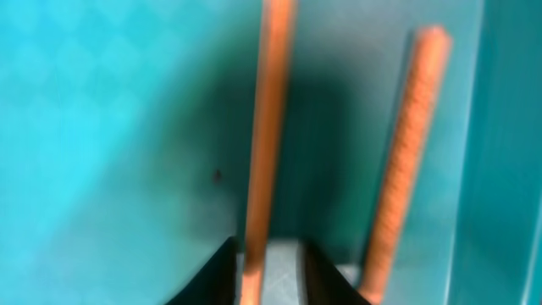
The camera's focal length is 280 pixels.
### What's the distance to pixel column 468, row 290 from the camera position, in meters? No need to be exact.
0.09 meters.

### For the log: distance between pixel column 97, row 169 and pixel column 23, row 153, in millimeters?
About 33 millimeters, straight-line.

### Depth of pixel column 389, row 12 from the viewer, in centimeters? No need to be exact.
I'd say 8 centimeters.

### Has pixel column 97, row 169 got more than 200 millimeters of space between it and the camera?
no

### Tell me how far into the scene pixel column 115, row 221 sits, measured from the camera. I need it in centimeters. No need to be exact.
The camera is 11 centimeters from pixel column 115, row 221.

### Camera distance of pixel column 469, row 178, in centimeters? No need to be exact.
8 centimeters.

